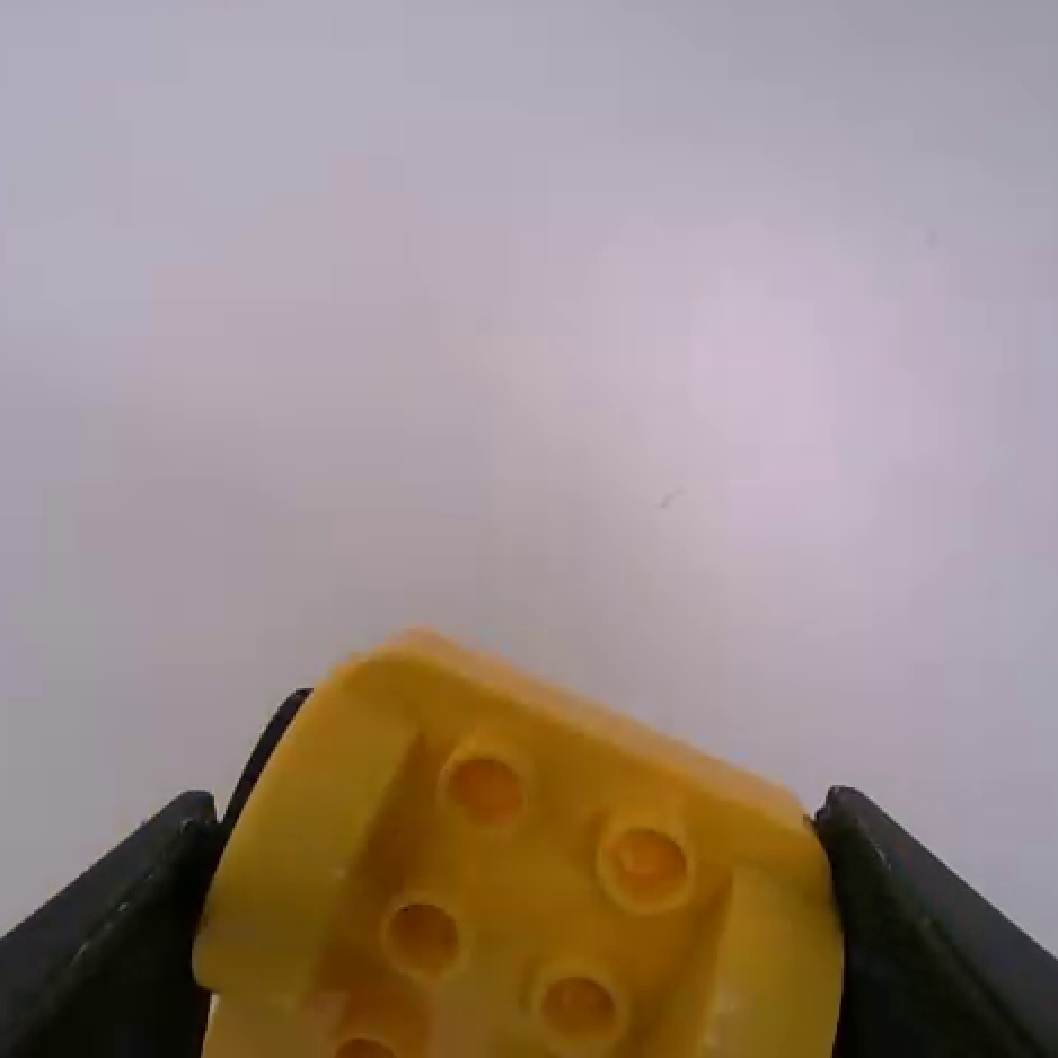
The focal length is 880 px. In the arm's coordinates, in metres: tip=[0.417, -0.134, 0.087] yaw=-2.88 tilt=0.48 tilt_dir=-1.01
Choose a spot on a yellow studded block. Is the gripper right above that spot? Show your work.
Yellow studded block: at (522, 876)
Where the gripper would land: (499, 844)
Error right in the image: about 0.004 m
Error up in the image: about 0.001 m
Image right, in the arm's axes = (cos(yaw), sin(yaw)) = (cos(-2.88), sin(-2.88)) = (-0.966, -0.259)
Image up, in the arm's axes = (-sin(yaw), cos(yaw)) = (0.259, -0.966)
Move = error right * image right + error up * image up = 0.004 * (-0.966, -0.259) + 0.001 * (0.259, -0.966) = (-0.004, -0.002) m
Goal = tip + move = (0.417, -0.134) + (-0.004, -0.002) = (0.413, -0.136) m
Distance to move = sqrt((-0.004)^2 + (-0.002)^2) = 0.004 m
Lined up (within 0.02 m)? 0.004 < 0.02, so yes
